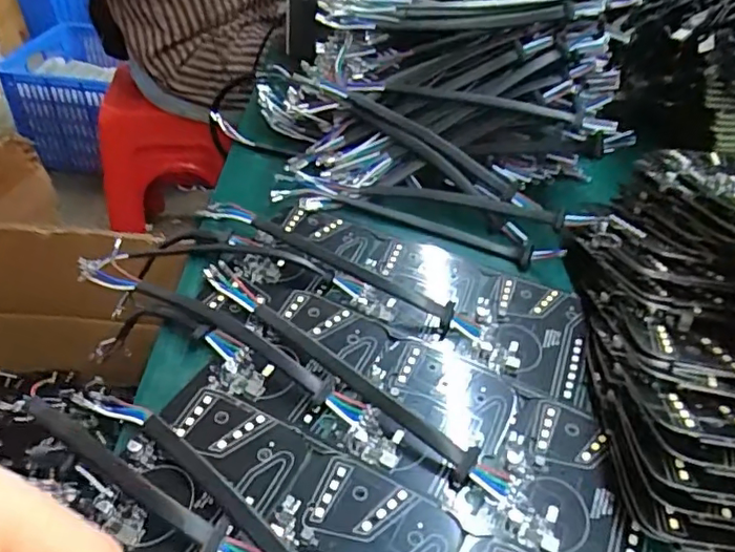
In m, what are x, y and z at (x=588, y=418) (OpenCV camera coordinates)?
(0.120, 0.078, 0.322)

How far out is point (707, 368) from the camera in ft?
0.96

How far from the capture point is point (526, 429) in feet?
1.02

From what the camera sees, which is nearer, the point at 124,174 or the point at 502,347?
the point at 502,347

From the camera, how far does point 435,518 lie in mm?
268

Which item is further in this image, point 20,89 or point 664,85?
point 20,89

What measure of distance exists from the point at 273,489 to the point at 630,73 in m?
0.50

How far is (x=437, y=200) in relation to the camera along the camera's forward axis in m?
0.46

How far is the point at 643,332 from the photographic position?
1.085 ft

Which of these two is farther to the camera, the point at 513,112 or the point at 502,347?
the point at 513,112

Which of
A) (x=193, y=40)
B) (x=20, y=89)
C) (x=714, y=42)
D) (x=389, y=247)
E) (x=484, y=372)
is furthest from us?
(x=20, y=89)

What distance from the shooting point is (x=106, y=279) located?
1.235 ft

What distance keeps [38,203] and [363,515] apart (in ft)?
4.29

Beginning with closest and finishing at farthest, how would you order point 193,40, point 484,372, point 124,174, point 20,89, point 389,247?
point 484,372 < point 389,247 < point 193,40 < point 124,174 < point 20,89

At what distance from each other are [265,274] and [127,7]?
79.0cm

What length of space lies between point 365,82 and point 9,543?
1.399 feet

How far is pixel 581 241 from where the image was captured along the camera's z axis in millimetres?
420

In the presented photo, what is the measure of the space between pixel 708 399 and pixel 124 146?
113.2 centimetres

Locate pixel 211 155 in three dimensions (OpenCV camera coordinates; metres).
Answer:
(-0.294, -0.227, 1.108)

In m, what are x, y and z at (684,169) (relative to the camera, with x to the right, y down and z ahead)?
(0.210, -0.071, 0.396)

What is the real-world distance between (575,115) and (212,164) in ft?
2.70

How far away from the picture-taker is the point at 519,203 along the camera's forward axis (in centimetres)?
44.4

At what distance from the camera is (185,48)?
0.99 meters
